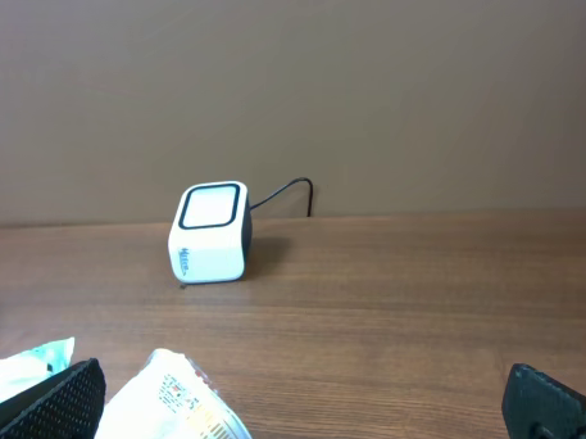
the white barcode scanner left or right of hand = Left.
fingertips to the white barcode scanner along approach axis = 0.364 meters.
